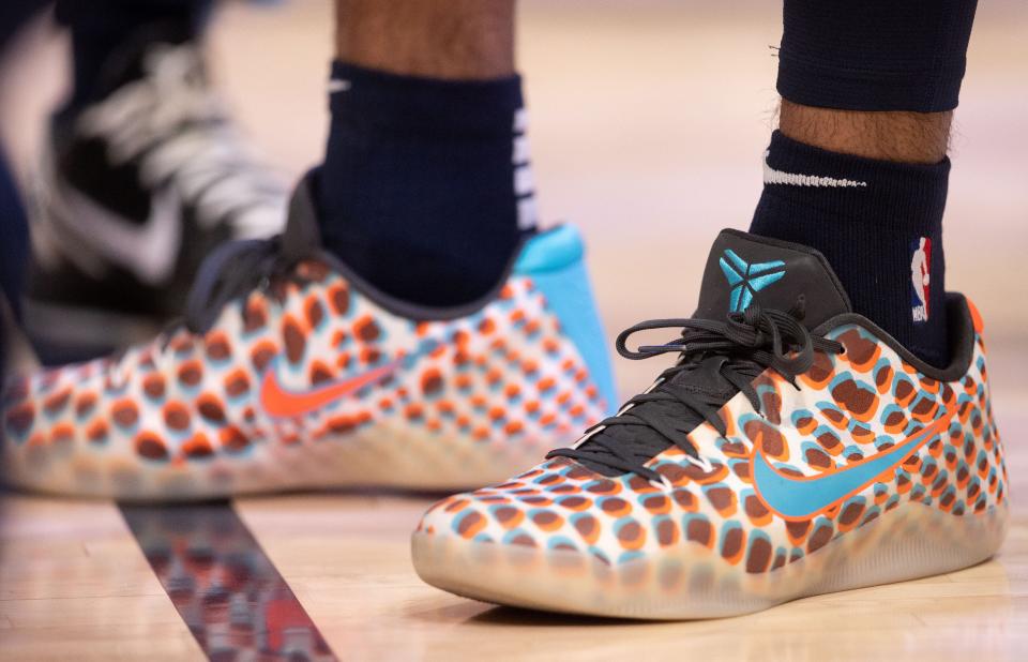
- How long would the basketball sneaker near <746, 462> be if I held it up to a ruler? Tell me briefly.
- Best guess, 258 mm.
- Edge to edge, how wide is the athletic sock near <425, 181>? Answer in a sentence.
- That'd be about 109 mm.
